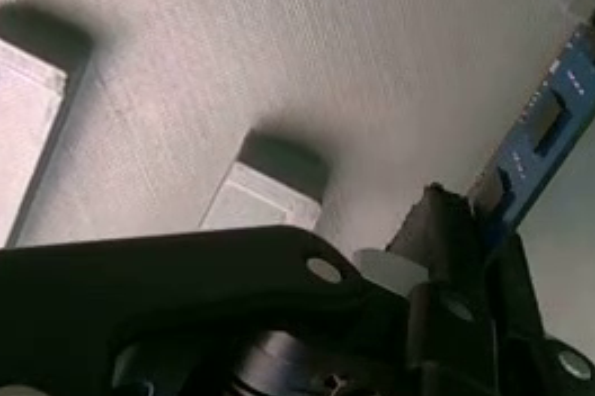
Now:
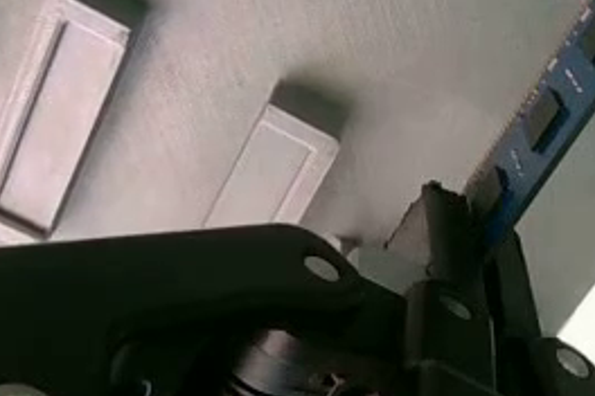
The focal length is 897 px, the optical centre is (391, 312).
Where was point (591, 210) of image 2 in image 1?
out of view
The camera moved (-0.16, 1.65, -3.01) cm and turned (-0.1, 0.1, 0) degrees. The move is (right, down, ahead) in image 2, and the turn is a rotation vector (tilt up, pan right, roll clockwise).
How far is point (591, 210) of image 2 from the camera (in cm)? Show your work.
Same point in image 1: out of view, so can't triangulate
Estimated depth: about 21.0 cm
